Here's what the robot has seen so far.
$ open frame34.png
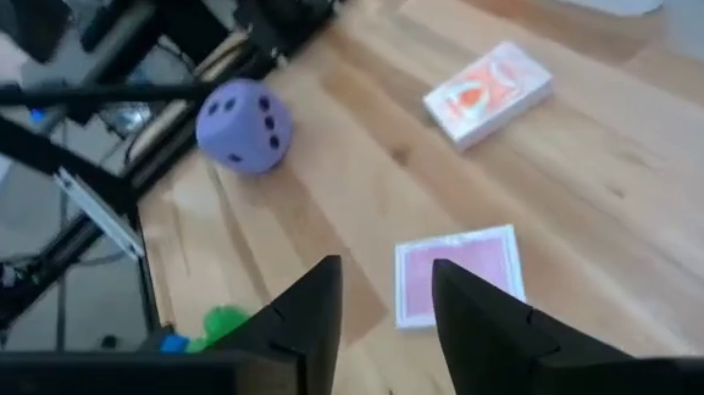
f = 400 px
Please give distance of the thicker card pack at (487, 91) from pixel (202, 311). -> 362 mm.
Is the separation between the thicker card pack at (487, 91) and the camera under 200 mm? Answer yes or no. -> No.
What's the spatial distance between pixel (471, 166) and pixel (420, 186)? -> 48 mm.
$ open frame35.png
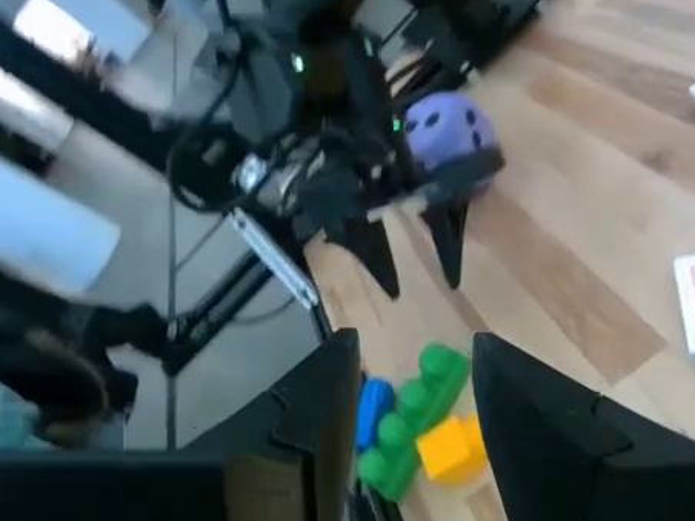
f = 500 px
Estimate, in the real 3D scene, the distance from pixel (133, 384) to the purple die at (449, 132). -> 1520 mm.
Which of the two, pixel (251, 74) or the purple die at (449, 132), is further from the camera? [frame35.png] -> The purple die at (449, 132).
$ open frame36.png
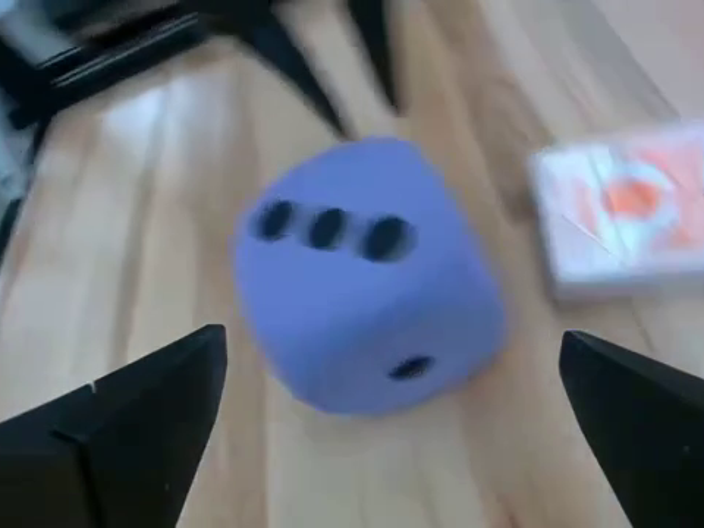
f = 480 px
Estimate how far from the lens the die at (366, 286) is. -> 142 mm.
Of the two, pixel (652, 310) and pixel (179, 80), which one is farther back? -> Pixel (179, 80).
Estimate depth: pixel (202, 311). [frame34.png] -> 425 mm.
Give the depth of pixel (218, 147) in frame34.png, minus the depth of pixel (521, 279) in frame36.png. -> 237 mm.
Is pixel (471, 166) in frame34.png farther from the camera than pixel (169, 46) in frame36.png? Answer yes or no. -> No.
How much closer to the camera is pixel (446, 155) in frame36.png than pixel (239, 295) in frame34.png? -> 148 mm.
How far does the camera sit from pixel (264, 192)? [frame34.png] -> 463 mm.
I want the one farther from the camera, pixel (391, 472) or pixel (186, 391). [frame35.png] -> Pixel (186, 391).
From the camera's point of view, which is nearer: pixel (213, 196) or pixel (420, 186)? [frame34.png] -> Pixel (420, 186).
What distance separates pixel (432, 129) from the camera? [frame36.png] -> 274 mm.
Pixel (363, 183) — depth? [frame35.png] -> 335 mm.
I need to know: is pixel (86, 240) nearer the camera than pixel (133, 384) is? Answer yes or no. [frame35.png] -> No.
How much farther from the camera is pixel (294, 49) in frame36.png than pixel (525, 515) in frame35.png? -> 103 mm.
